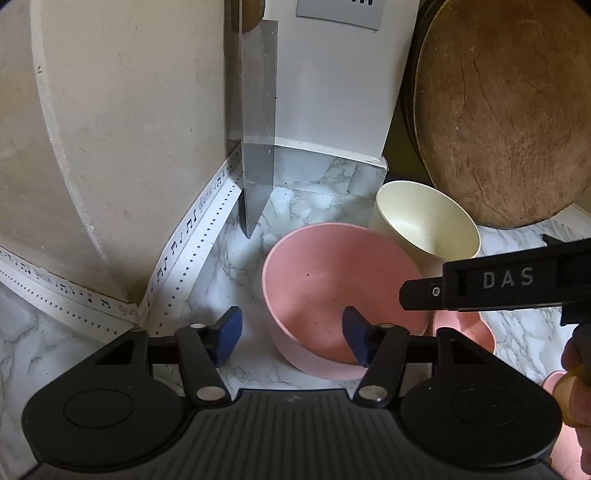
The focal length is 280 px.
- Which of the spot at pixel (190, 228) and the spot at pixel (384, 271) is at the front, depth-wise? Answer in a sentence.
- Comparing the spot at pixel (190, 228) and the spot at pixel (384, 271), the smaller distance from the camera belongs to the spot at pixel (190, 228).
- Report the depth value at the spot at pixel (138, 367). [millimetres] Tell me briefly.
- The spot at pixel (138, 367) sits 65 mm from the camera.
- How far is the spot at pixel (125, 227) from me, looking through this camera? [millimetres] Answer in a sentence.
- The photo places the spot at pixel (125, 227) at a depth of 110 mm.
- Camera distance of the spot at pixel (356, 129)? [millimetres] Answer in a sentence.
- In camera coordinates, the spot at pixel (356, 129) has a depth of 278 mm.
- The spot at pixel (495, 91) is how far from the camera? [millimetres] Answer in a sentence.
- Relative to the camera, the spot at pixel (495, 91) sits at a depth of 194 mm.
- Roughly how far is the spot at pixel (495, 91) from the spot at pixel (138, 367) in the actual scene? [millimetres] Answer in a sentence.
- The distance of the spot at pixel (495, 91) from the spot at pixel (138, 367) is about 347 mm.
